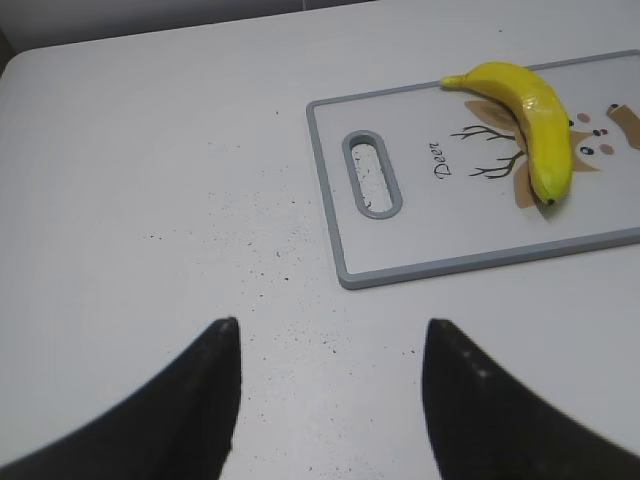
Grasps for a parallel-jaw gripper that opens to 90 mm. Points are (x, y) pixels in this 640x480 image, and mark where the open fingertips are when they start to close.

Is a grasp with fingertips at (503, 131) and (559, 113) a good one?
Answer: Yes

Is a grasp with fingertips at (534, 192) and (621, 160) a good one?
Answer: No

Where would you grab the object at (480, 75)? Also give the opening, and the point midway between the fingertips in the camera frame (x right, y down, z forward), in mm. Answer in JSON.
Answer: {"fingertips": [[494, 134], [573, 117]], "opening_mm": 76, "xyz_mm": [195, -89, 452]}

